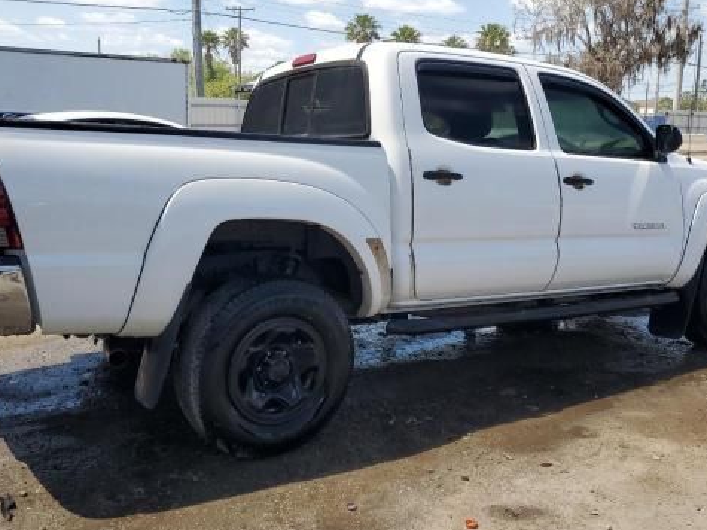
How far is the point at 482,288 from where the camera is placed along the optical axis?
14.5 ft

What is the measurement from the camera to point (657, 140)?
5221mm

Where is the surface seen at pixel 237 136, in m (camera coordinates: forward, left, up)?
(3.51, 0.52, 0.58)

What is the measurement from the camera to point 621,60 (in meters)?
38.0

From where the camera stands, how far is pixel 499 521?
323cm

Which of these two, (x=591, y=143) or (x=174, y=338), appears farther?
(x=591, y=143)

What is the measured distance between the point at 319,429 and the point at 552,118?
2377 millimetres

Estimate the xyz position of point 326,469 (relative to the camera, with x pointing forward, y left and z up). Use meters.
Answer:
(3.70, 0.13, -0.98)

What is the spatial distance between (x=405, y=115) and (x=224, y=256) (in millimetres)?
1205

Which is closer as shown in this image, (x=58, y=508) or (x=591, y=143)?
(x=58, y=508)

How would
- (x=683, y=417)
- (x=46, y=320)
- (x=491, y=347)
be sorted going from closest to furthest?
(x=46, y=320), (x=683, y=417), (x=491, y=347)

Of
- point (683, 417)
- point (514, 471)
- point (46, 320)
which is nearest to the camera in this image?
point (46, 320)

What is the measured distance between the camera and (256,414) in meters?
3.70

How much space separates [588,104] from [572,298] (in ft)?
4.13

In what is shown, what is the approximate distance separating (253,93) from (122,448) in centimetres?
267

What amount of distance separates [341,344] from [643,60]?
38552 mm

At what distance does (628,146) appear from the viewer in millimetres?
5203

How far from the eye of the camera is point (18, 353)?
5.40 m

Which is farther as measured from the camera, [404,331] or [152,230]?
[404,331]

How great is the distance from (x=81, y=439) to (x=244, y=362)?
1041 mm

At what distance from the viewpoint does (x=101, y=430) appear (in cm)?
408

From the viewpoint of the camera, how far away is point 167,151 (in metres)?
3.27

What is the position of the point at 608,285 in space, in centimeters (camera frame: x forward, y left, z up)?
(510, -167, -13)
